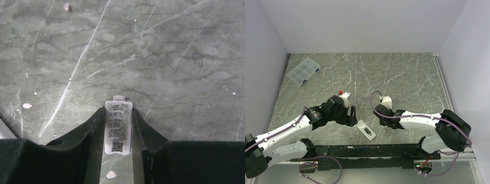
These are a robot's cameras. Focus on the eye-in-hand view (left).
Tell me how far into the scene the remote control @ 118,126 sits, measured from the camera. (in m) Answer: About 0.149 m from the camera.
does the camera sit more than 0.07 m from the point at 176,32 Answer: yep
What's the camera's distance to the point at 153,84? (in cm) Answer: It's roughly 14.6 cm from the lens.
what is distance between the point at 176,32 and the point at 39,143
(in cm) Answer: Best guess: 16.3 cm.
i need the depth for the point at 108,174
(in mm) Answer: 169 mm, roughly.
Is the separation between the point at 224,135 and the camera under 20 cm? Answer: yep
